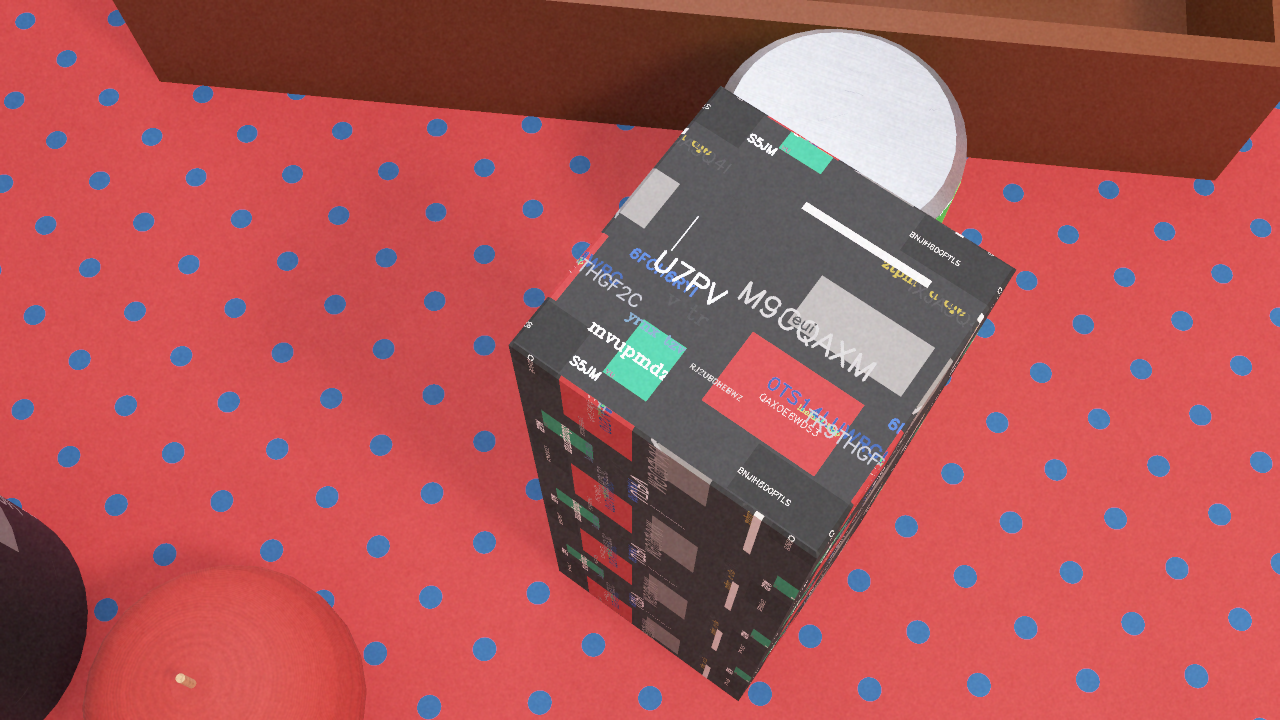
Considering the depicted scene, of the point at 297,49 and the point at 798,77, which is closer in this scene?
the point at 798,77

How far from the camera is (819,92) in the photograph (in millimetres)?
405

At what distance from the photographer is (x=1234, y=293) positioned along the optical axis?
1.651ft

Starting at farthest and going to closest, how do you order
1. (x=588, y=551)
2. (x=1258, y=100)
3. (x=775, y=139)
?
(x=1258, y=100)
(x=588, y=551)
(x=775, y=139)

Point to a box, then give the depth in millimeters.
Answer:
(738, 381), 270 millimeters

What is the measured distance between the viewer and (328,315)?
1.635ft

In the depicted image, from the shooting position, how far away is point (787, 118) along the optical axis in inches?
15.82

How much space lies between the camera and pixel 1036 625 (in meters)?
0.460

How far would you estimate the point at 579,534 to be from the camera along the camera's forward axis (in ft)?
1.275

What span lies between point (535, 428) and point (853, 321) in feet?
0.268

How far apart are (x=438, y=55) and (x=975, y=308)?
0.277 metres

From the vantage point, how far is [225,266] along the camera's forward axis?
19.88 inches

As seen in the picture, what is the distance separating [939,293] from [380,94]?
0.305 metres

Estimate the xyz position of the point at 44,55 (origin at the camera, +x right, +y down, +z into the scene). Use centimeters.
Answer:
(-22.9, -11.7, 53.6)

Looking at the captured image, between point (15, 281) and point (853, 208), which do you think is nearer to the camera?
point (853, 208)

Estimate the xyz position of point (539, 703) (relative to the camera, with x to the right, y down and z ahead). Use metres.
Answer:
(-0.032, 0.111, 0.450)

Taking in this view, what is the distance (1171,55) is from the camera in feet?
1.480

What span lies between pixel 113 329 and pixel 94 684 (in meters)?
0.150
